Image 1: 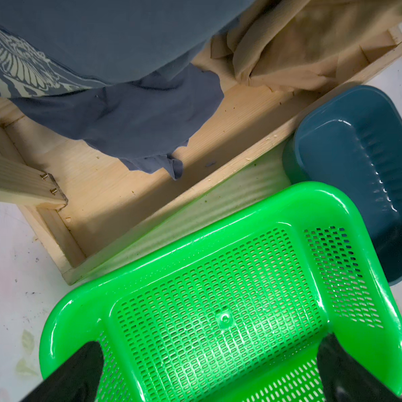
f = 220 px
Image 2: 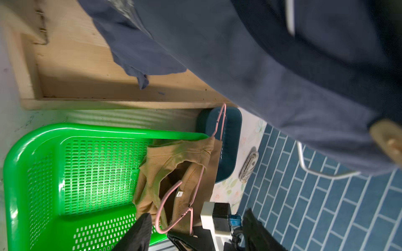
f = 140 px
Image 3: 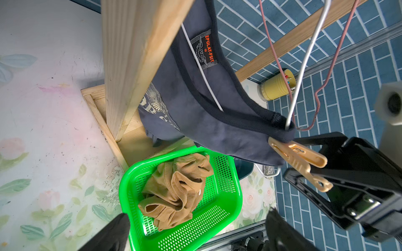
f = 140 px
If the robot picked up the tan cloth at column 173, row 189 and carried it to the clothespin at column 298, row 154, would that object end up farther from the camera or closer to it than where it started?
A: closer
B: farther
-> A: closer
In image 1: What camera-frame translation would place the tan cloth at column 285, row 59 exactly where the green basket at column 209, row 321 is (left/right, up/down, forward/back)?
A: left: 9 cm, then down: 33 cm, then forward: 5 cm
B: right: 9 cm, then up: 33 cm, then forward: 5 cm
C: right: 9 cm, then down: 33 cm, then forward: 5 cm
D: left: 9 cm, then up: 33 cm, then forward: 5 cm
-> A: left: 9 cm, then down: 33 cm, then forward: 5 cm
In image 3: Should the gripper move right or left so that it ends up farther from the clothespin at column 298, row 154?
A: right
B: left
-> B: left
